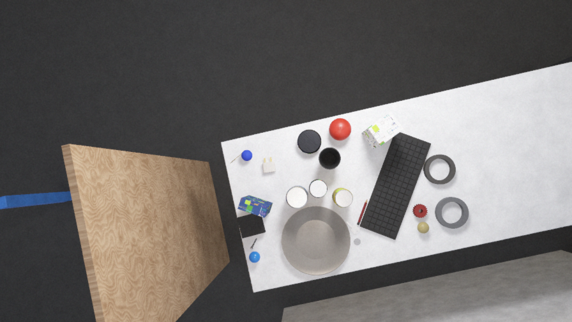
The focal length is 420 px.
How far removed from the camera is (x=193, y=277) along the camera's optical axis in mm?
1642

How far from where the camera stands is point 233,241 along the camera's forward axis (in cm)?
231.5

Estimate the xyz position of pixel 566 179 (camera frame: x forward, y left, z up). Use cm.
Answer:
(142.7, -96.3, -6.2)

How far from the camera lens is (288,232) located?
4.778 feet

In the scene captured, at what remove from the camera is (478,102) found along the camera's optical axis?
1.45 metres

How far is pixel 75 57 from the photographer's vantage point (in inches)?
94.47

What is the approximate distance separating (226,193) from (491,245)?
1468 millimetres

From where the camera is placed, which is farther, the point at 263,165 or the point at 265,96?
the point at 265,96

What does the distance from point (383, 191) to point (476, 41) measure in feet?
4.38

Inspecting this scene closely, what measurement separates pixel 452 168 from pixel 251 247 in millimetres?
749

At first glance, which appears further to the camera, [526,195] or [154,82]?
[154,82]

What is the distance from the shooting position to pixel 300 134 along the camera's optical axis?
1447 mm

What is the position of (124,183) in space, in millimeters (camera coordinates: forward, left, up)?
(1219, 473, -66)

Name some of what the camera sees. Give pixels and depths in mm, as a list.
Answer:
- jar (342, 197): 1332 mm
- box (382, 130): 1299 mm
- can (297, 197): 1364 mm

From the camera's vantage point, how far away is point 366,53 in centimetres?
231.0

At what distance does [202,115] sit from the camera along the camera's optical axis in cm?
234.8

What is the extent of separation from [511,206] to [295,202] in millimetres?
750

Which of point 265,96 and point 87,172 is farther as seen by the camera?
point 265,96
